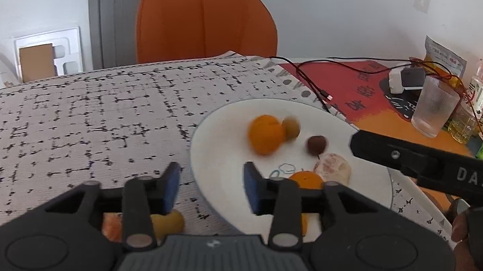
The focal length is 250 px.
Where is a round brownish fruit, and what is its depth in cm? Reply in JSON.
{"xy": [316, 144], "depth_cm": 26.3}
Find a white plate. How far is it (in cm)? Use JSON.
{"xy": [219, 144], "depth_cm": 24.9}
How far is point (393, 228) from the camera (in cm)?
5.4
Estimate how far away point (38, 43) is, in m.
1.245
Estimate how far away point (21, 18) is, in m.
1.124
